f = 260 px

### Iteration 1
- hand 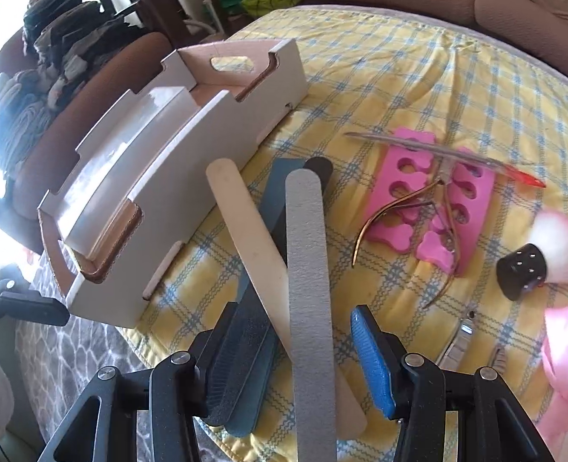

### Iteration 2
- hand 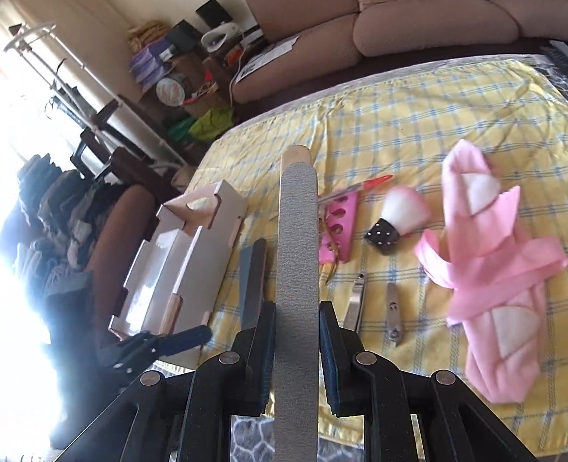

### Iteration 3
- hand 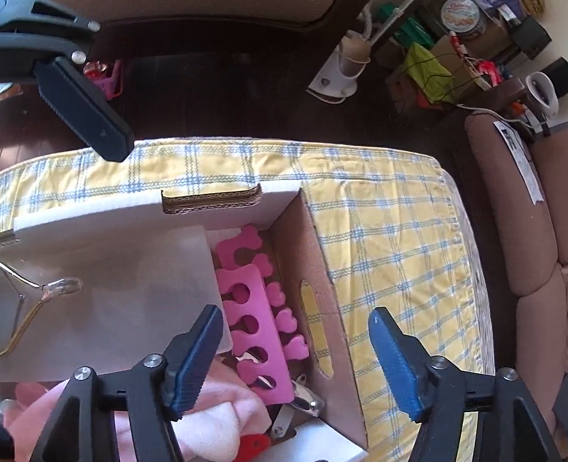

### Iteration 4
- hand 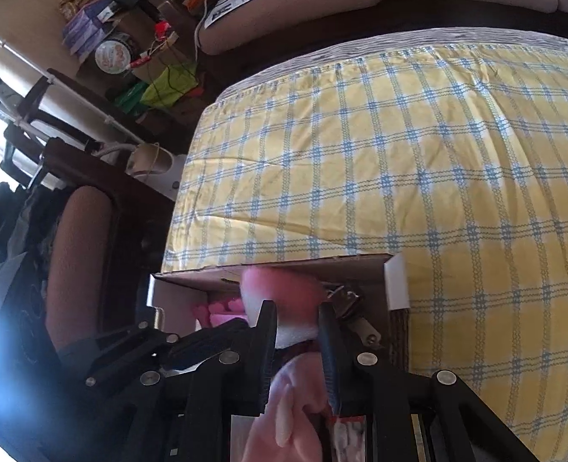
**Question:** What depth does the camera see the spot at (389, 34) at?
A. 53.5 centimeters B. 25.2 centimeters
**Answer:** B

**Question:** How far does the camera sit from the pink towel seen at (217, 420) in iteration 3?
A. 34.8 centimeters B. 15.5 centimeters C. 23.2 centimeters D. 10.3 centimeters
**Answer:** D

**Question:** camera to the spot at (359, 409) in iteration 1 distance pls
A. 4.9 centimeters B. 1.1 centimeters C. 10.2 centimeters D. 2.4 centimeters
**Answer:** C

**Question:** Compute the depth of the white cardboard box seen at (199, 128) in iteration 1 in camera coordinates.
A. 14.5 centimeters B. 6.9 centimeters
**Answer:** A

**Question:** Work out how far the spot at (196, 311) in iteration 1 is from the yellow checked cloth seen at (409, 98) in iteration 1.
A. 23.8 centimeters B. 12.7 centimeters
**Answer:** A

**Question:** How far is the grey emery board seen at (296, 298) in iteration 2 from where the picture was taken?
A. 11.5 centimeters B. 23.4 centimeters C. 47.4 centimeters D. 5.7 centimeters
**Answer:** A

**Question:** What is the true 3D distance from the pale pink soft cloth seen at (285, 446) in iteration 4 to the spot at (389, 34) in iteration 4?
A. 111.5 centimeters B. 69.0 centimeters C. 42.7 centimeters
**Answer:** C

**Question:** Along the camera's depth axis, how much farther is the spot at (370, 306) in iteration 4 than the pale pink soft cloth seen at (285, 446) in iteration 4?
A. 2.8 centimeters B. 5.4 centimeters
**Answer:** B

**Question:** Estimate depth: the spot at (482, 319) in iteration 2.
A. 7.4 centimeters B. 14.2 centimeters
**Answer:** B

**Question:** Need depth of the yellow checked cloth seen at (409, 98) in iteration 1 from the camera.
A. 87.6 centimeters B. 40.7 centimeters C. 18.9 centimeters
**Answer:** C

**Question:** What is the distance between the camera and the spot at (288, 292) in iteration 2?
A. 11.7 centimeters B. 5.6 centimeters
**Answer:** A

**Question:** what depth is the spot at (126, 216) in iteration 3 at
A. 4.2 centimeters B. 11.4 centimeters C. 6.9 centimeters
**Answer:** B

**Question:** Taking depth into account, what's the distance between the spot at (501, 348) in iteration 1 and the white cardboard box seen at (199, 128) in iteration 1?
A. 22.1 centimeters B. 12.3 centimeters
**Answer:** A

